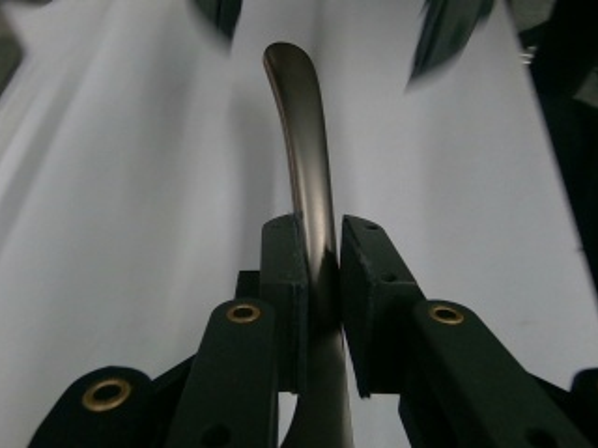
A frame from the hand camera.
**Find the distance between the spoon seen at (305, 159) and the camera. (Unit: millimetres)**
111

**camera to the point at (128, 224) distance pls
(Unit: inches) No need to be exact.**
6

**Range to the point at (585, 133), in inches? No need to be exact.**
12

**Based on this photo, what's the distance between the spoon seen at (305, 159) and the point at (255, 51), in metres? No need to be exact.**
0.13

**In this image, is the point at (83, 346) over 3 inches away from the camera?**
yes

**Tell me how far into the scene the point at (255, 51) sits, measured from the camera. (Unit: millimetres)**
213

